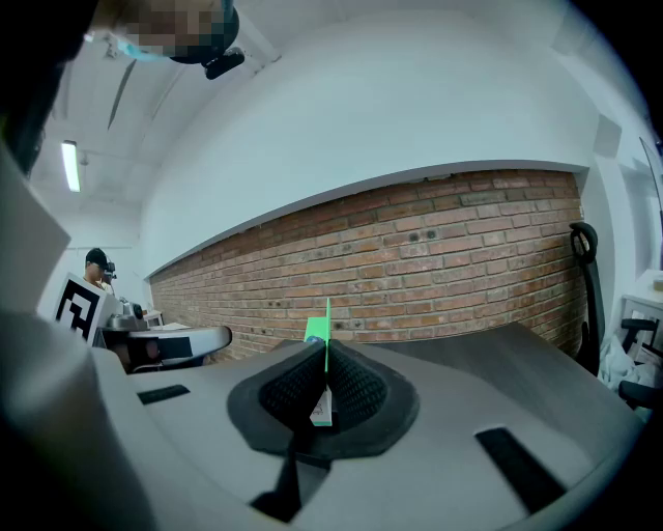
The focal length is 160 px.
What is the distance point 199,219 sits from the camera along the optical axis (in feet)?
2.986

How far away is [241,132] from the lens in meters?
0.740

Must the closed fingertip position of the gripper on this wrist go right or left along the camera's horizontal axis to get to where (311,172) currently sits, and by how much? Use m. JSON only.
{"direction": "left", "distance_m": 0.068}

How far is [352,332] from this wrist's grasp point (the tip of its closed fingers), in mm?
666

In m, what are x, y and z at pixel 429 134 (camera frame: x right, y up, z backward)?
(0.362, 0.468, -0.416)

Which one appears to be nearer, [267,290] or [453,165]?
[453,165]

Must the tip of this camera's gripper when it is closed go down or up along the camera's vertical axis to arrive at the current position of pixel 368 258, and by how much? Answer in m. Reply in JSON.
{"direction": "up", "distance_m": 0.071}

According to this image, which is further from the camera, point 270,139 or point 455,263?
point 270,139

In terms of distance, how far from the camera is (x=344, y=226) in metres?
0.693

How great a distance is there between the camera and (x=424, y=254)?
581 mm

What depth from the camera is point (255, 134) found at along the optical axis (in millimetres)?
696

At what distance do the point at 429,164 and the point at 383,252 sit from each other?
0.377 m

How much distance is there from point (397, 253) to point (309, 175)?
484mm

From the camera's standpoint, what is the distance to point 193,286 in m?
1.239

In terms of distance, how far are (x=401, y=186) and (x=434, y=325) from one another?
2.002 feet

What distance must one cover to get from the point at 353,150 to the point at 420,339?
2.713 feet

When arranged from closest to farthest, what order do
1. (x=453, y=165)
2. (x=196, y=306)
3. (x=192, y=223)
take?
(x=453, y=165)
(x=192, y=223)
(x=196, y=306)

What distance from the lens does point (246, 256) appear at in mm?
923

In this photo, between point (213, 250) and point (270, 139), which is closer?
point (270, 139)

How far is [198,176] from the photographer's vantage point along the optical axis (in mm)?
927

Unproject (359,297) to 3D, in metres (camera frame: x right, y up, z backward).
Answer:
(0.135, -0.153, -0.684)

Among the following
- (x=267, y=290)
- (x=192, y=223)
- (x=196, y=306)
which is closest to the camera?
(x=267, y=290)

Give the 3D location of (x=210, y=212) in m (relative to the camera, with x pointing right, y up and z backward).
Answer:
(-0.773, 0.331, -0.849)

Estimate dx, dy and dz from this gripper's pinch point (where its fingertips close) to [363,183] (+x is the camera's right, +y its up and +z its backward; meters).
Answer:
(0.131, 0.350, -0.432)

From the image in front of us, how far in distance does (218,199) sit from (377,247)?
97.3 centimetres

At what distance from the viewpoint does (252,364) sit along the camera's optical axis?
67mm

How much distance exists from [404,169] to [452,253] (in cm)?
37.9
